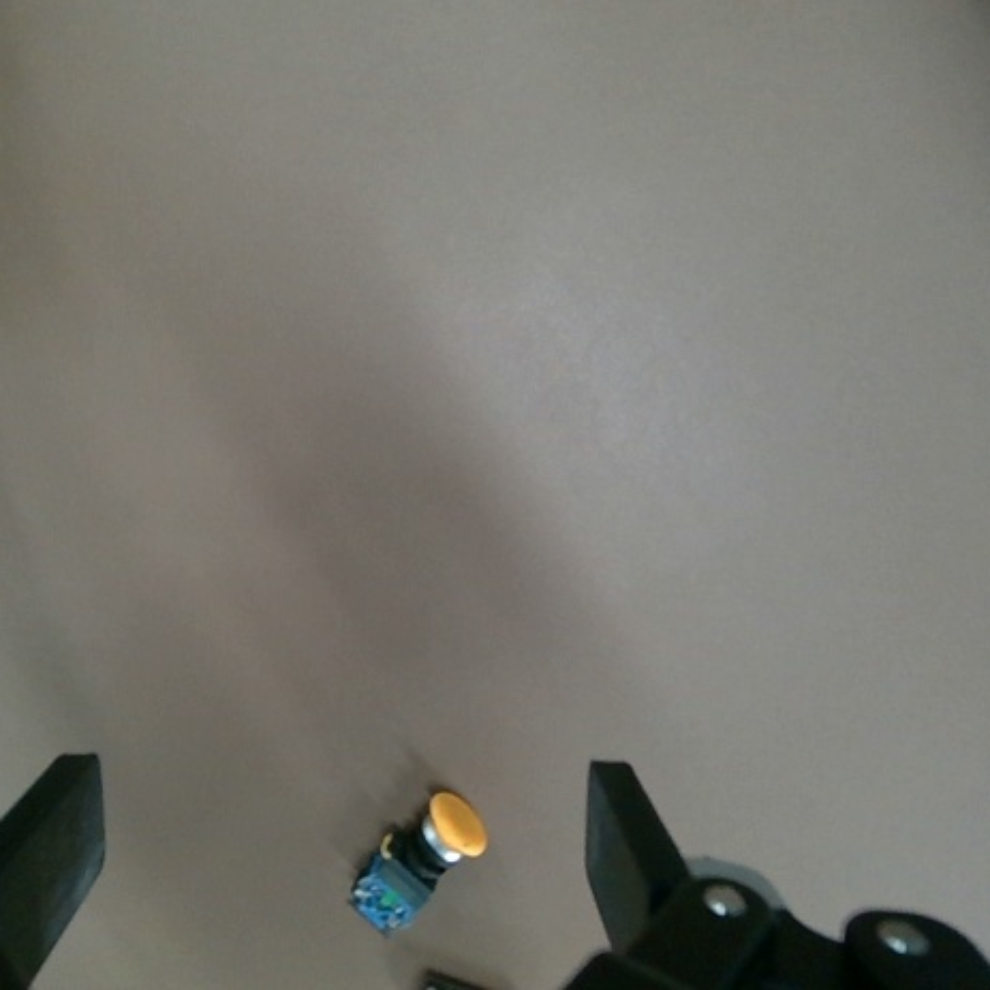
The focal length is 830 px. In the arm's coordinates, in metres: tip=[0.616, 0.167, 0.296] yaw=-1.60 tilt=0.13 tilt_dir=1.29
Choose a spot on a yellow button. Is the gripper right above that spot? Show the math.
Yellow button: pixel (426, 854)
Going straight down, the gripper lands at: (452, 543)
Offset right in the image ≈ -0.014 m
Offset up in the image ≈ -0.170 m
Image right, in the arm's axes = (cos(yaw), sin(yaw)) = (cos(-1.60), sin(-1.60)) = (-0.029, -1.000)
Image up, in the arm's axes = (-sin(yaw), cos(yaw)) = (1.000, -0.029)
Move = offset right × image right + offset up × image up = -0.014 × (-0.029, -1.000) + (-0.170) × (1.000, -0.029) = (-0.170, 0.019) m
Target = tip + move = (0.616, 0.167) + (-0.170, 0.019) = (0.446, 0.186) m
Distance to move = √((-0.170)² + 0.019²) = 0.171 m
Lined up (within 0.02 m)? 0.171 ≥ 0.02, so no
